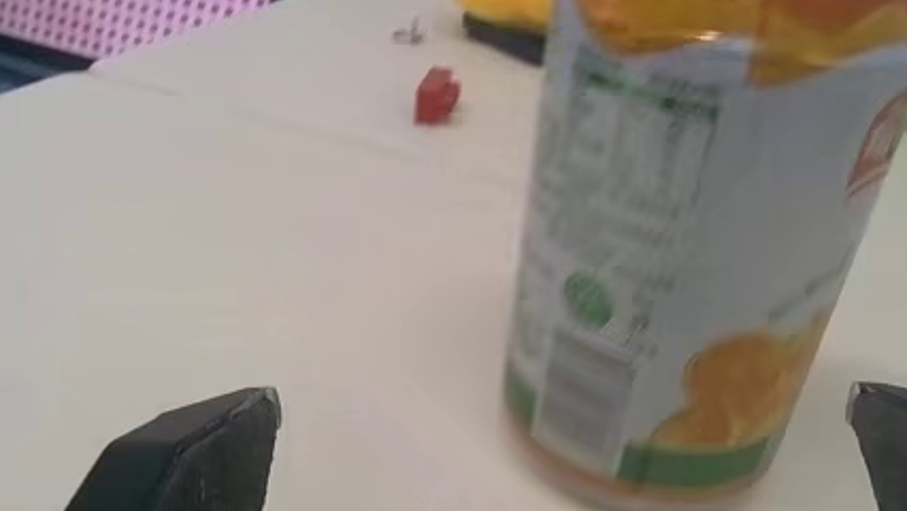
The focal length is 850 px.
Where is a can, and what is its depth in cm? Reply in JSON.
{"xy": [739, 41], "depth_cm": 13.1}
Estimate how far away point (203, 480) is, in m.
0.077
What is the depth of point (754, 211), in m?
0.143
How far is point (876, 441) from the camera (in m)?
0.093
